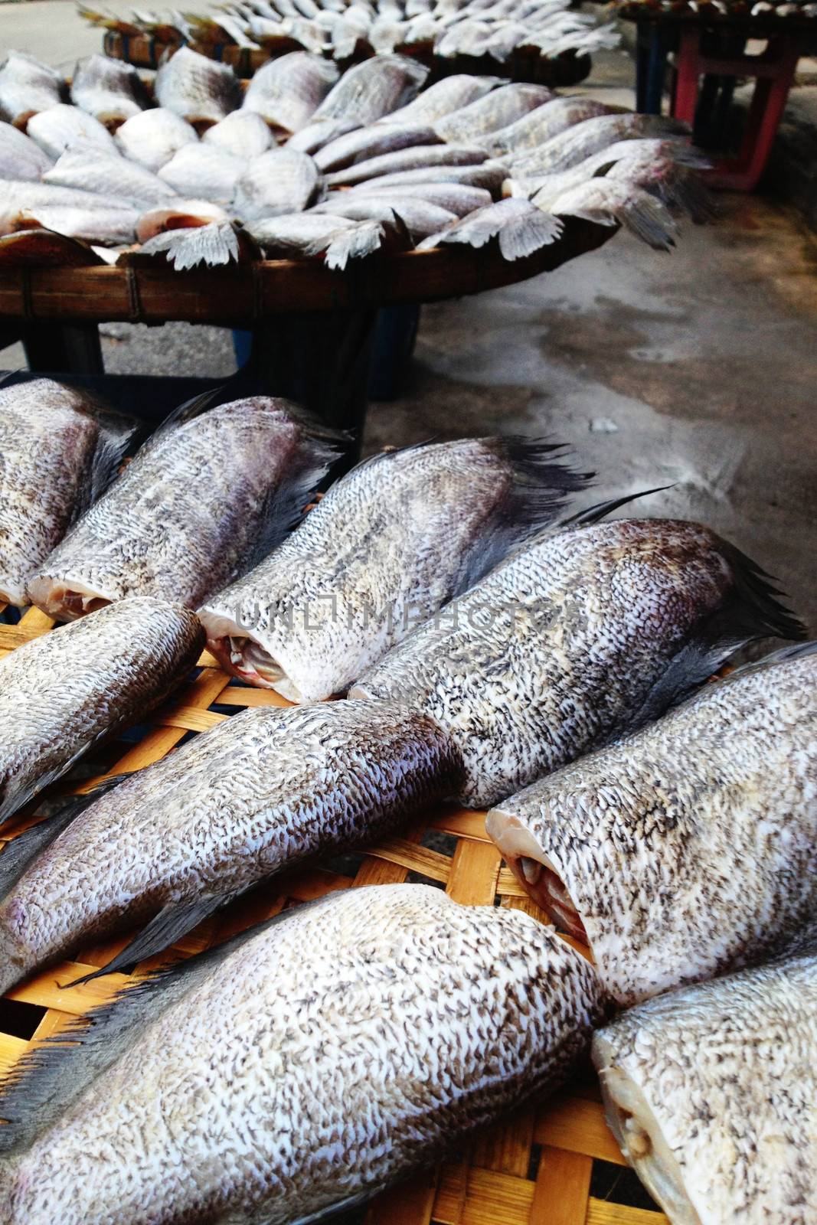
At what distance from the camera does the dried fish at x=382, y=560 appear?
around 42.8 cm
